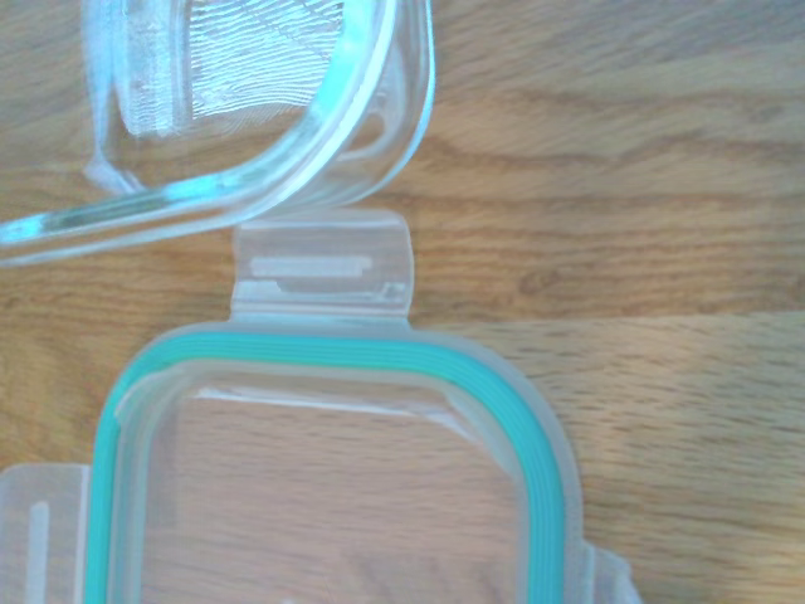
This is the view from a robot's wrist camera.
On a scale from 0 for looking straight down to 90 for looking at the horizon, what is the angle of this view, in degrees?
27 degrees.
